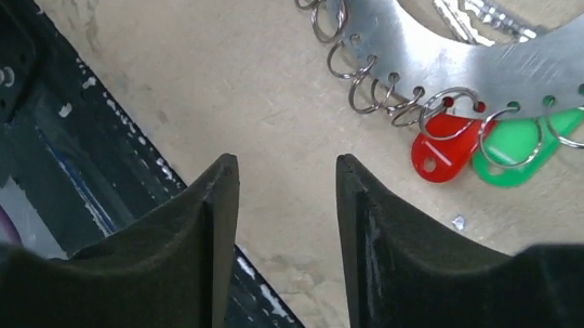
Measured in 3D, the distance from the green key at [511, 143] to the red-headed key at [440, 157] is 1.0 in.
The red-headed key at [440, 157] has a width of 0.9 in.
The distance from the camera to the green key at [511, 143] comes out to 6.9 in.
